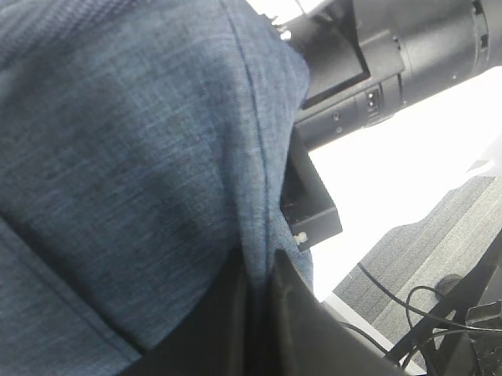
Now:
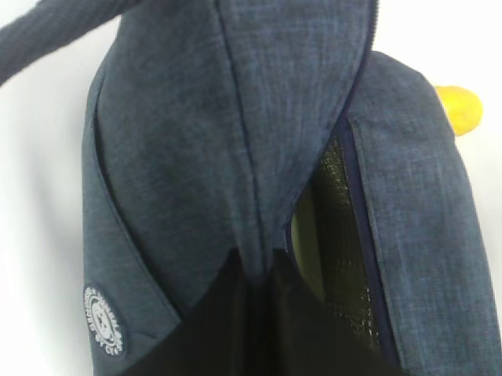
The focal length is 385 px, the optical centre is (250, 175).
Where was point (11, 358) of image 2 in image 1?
out of view
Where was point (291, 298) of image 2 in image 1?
on the gripper
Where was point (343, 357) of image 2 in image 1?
on the gripper
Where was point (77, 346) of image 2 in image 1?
out of view
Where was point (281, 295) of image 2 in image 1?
on the gripper
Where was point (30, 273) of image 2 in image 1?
out of view
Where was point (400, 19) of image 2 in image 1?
out of view
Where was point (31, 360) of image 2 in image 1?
out of view
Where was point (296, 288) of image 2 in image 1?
on the gripper
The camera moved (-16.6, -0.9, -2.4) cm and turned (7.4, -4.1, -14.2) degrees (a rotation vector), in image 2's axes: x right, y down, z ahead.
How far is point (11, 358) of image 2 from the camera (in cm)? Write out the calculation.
In image 1: out of view, so can't triangulate
Depth: about 26.3 cm
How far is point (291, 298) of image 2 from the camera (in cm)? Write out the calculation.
In image 1: it moves with the camera, so can't triangulate
Depth: about 8.2 cm
